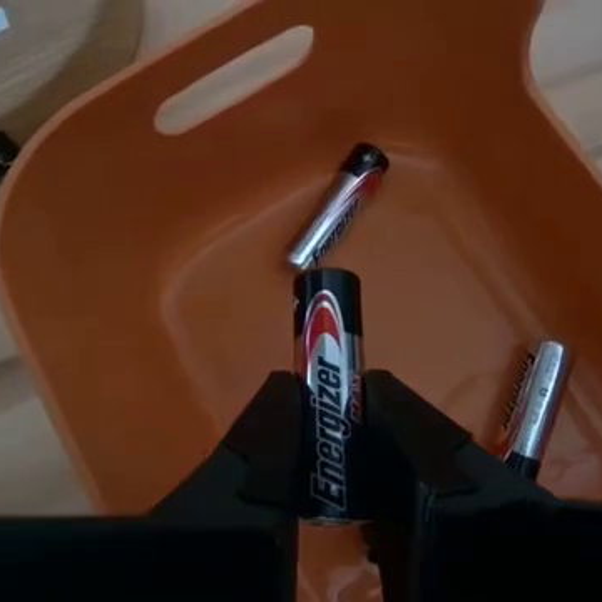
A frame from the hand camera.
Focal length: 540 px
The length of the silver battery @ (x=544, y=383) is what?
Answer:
It's 0.035 meters long.
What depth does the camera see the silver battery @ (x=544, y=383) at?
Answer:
I'd estimate 0.162 meters.
